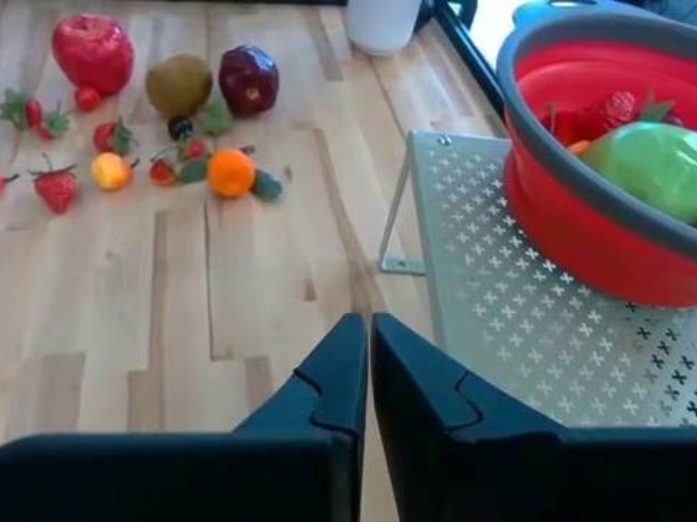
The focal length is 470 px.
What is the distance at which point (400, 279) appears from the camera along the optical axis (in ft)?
1.362

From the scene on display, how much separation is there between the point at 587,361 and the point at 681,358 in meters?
0.050

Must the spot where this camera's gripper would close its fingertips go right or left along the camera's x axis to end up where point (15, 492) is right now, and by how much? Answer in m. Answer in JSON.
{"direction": "left", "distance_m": 0.032}

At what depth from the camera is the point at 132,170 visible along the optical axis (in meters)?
0.447

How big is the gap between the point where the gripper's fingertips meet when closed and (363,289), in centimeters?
29.3

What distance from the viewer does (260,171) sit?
1.508 ft

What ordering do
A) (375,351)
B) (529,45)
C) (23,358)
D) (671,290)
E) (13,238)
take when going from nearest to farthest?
1. (375,351)
2. (671,290)
3. (529,45)
4. (23,358)
5. (13,238)

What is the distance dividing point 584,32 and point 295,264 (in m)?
0.264

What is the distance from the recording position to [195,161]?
1.495ft

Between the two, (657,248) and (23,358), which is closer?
(657,248)

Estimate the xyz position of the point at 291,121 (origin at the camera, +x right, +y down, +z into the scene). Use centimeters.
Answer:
(-6.5, -15.7, 52.7)

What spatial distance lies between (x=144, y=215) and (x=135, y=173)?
0.057m

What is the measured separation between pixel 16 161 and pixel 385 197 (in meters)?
0.354

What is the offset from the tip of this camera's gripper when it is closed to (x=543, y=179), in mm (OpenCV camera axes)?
(83, -56, 110)

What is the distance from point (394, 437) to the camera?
8.5 centimetres

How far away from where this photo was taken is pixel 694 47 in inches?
11.52

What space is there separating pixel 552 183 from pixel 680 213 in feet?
0.179

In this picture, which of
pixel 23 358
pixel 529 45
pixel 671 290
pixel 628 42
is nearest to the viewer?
pixel 671 290

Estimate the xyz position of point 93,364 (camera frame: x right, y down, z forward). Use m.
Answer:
(-0.181, 0.074, 0.328)

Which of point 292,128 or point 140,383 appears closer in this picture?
point 140,383

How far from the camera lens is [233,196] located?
0.444 m

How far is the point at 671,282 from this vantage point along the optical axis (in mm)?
211

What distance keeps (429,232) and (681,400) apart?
0.143 metres

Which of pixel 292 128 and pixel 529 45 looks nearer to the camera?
pixel 529 45

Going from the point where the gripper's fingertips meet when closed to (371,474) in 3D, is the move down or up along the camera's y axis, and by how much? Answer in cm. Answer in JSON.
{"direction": "down", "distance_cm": 12.3}

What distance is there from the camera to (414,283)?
1.358 feet

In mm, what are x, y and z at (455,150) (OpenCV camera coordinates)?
(71, -74, 317)
